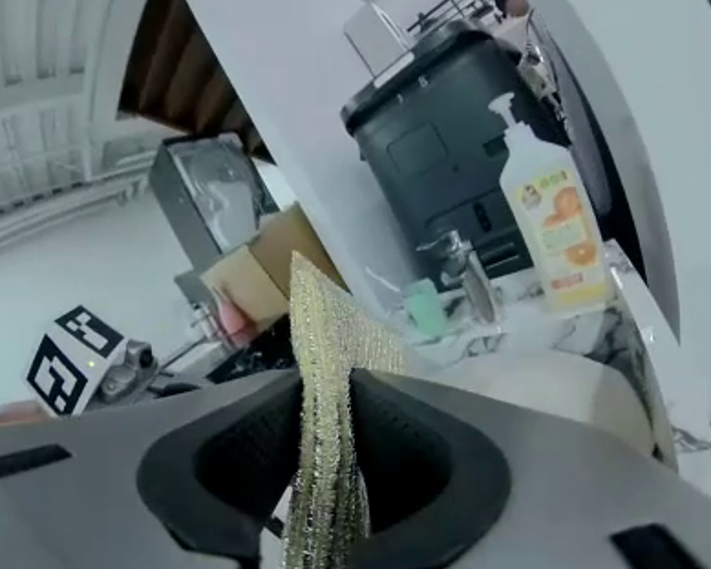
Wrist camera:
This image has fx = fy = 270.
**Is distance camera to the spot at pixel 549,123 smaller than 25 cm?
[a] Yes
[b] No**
[b]

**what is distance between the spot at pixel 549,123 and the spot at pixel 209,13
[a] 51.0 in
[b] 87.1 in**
[a]

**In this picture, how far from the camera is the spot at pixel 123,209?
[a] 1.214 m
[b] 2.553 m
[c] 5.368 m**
[b]

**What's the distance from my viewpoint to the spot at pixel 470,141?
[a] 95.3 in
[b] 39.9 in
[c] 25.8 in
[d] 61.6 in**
[c]

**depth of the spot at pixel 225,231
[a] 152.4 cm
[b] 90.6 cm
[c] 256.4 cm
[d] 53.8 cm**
[a]

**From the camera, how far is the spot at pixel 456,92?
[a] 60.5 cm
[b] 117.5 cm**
[a]

